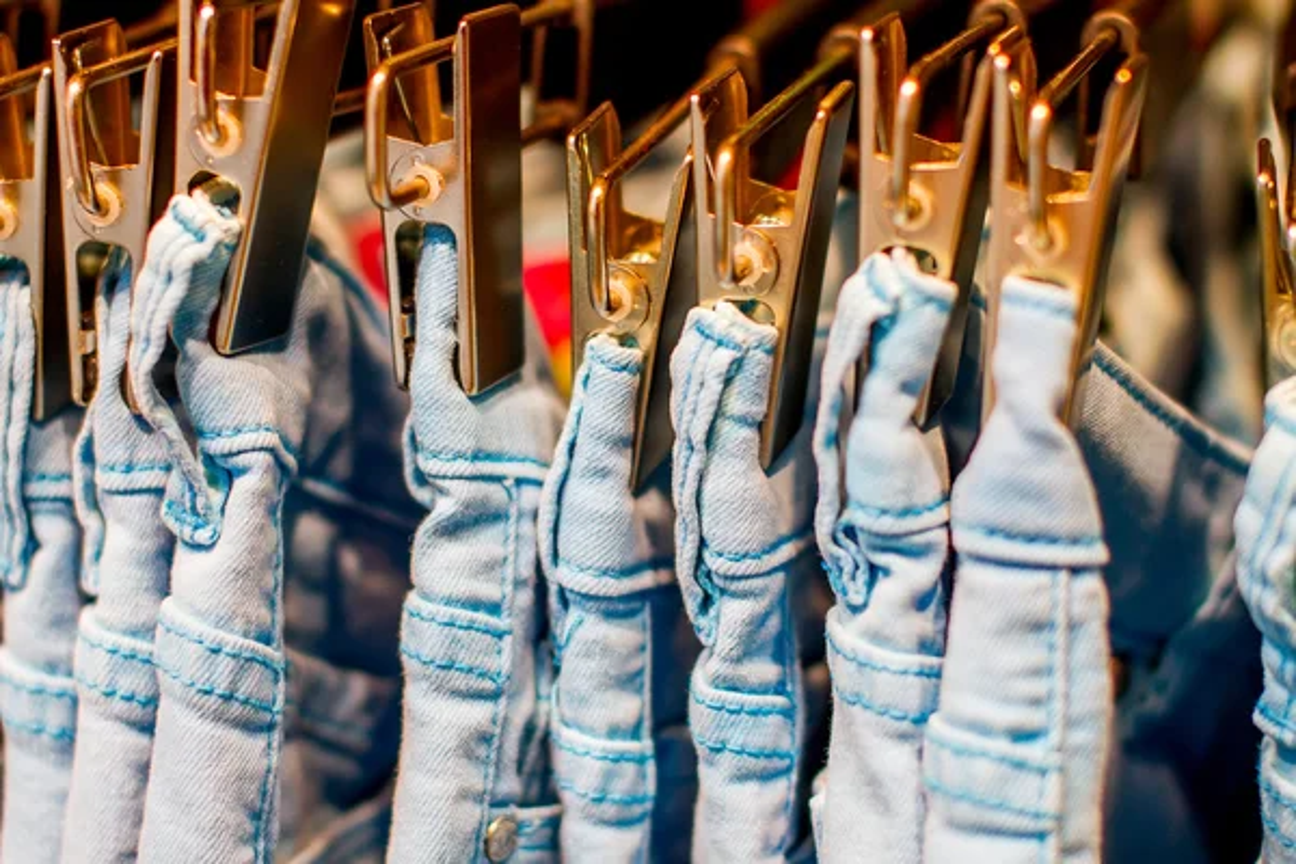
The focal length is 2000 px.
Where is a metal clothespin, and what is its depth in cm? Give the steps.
Pixel: (772, 227)
Edges: (767, 465), (780, 93)
Size in pixels = √((780 − 767)² + (465 − 93)²) = 372 px
Real size ≈ 5.7 cm
Depth = focal length × real size / size in pixels = 2000 × 5.7 / 372 = 30.6 cm
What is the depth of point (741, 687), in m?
0.315
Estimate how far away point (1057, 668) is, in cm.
28.5
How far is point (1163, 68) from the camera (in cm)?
35.9
